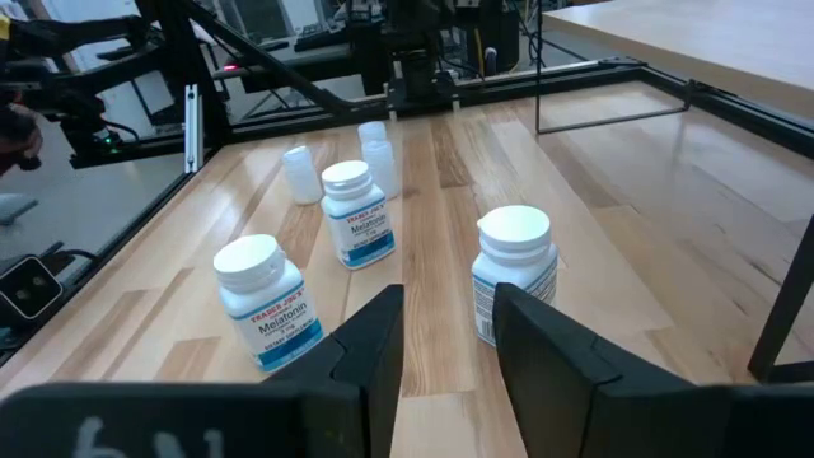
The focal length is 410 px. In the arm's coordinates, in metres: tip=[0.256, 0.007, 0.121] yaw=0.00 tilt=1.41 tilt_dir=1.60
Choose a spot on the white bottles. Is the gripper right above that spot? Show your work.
White bottles: pixel (511, 272)
Going straight down, the gripper lands: below the picture
Error right in the picture ≈ 0.034 m
Error up in the picture ≈ 0.099 m
Picture right, in the arm's axes = (cos(yaw), sin(yaw)) = (cos(0.00), sin(0.00)) = (1.000, 0.000)
Picture up, in the arm's axes = (-sin(yaw), cos(yaw)) = (0.000, 1.000)
Move = error right × picture right + error up × picture up = 0.034 × (1.000, 0.000) + 0.099 × (0.000, 1.000) = (0.034, 0.099) m
New position = tip + move = (0.256, 0.007) + (0.034, 0.099) = (0.290, 0.106) m
Distance to move = √(0.034² + 0.099²) = 0.105 m
Lined up (within 0.02 m)? 0.105 ≥ 0.02, so no
